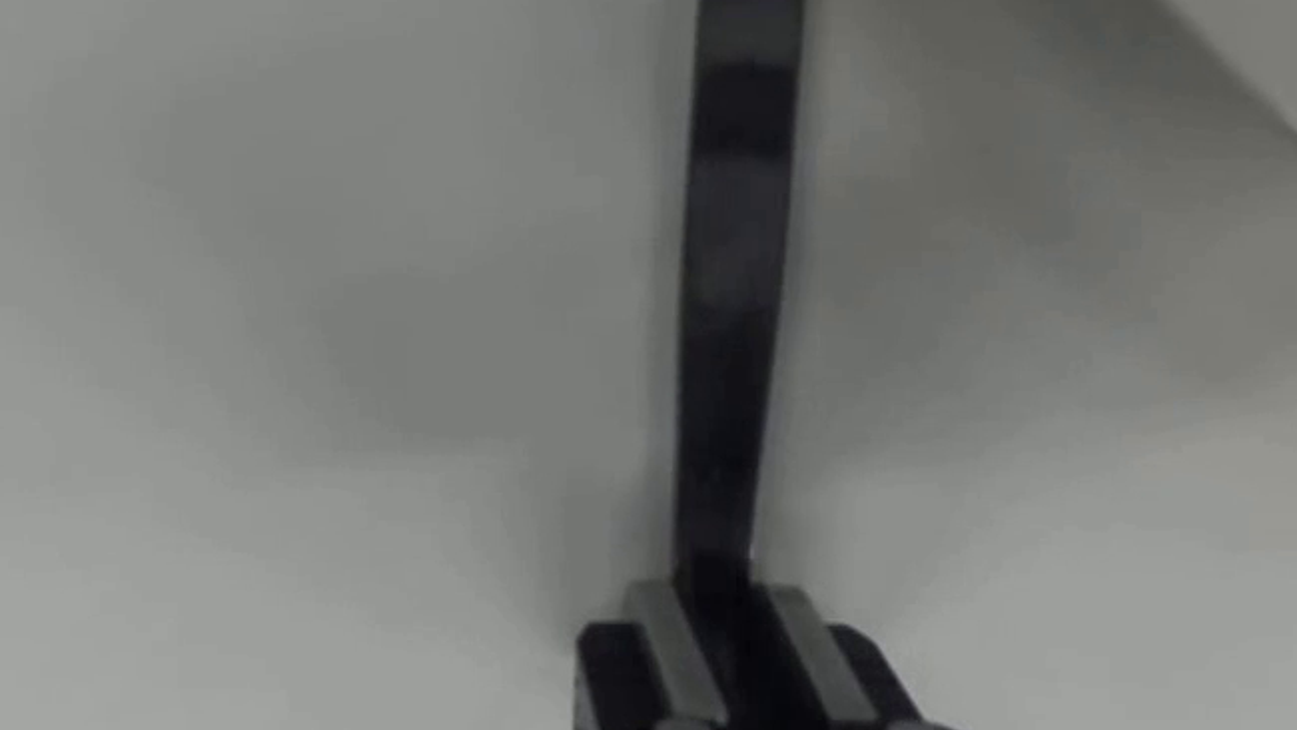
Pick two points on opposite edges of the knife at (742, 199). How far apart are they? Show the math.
Actual size ≈ 1.2 cm
Endpoints: (682, 195), (792, 203)
Size in the image = √((792 − 682)² + (203 − 195)²) = 110 px
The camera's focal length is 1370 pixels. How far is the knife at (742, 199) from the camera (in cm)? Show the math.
Distance from the camera = focal length × actual size ÷ size in the image = 1370 × 1.2 ÷ 110 = 14.9 cm
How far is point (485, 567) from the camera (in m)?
0.168
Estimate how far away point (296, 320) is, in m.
0.160
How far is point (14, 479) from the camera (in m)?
0.167
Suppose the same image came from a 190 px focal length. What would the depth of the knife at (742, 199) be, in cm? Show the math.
Distance from the camera = focal length × actual size ÷ size in the image = 190 × 1.2 ÷ 110 = 2.1 cm
